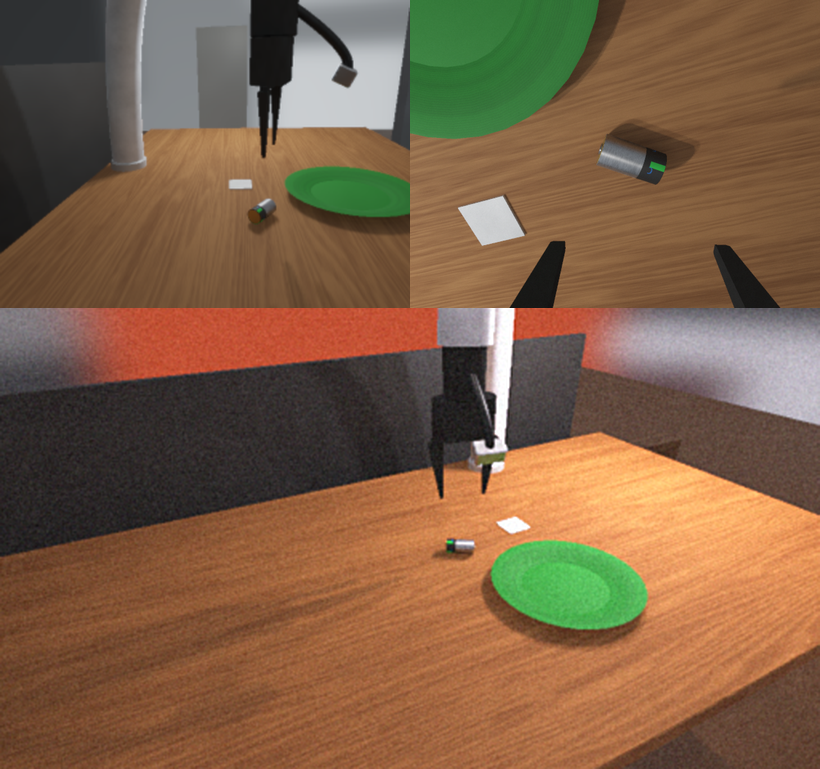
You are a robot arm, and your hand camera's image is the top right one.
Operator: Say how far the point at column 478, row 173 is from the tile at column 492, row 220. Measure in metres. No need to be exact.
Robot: 0.05m
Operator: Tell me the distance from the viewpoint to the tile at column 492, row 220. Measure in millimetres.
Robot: 275mm
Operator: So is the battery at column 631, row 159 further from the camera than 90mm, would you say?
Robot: yes
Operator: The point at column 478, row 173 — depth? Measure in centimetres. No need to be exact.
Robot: 26cm
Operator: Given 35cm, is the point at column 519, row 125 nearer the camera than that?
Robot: yes
